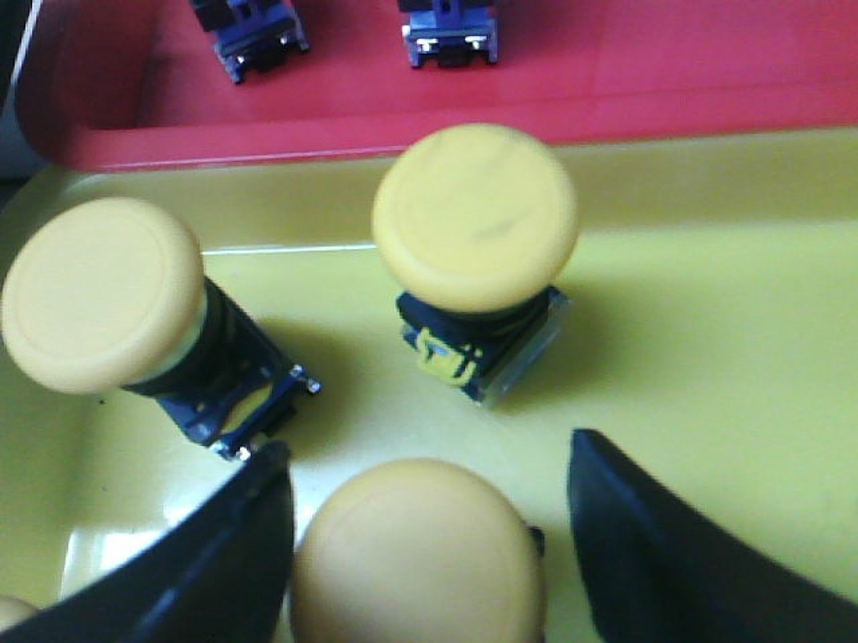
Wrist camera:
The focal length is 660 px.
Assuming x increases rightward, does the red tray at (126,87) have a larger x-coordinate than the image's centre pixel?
no
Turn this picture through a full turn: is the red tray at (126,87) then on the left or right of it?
left
